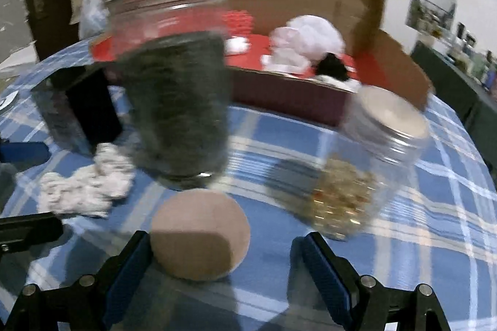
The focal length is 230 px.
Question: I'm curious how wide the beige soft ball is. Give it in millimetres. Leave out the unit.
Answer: 52

